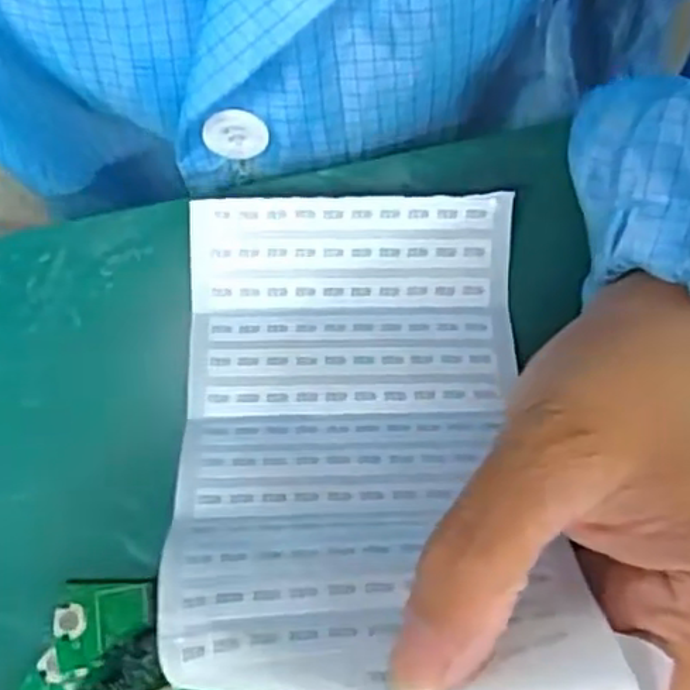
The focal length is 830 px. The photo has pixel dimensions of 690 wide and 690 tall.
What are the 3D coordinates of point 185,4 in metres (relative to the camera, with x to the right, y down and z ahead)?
(-0.042, -0.090, 0.220)

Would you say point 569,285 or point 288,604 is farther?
point 569,285

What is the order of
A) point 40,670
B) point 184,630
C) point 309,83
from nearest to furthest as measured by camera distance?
point 184,630 < point 40,670 < point 309,83

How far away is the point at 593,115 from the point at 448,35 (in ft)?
0.145

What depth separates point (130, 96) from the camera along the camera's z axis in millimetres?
240

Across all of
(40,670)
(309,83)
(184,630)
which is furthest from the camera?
(309,83)

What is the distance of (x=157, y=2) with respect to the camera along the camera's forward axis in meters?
0.217

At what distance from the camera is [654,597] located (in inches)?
5.94

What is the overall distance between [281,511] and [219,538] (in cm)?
1.7

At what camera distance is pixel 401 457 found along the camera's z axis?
21.0 centimetres

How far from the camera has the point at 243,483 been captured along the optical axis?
8.03 inches

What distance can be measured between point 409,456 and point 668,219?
0.081 metres

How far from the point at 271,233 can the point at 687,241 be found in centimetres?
10.9

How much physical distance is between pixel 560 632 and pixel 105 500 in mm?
127

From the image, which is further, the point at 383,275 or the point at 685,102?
the point at 383,275

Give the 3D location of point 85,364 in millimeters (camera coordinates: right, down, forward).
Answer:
(-73, 6, 228)

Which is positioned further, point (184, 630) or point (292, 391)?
point (292, 391)

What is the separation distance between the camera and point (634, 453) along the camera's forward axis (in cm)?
15.7

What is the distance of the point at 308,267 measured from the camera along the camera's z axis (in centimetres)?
23.5

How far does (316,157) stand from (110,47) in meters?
0.069

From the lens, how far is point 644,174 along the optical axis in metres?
0.181

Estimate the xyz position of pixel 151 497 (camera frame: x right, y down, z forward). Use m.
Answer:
(-0.053, 0.042, 0.222)

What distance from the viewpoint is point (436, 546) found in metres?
0.150
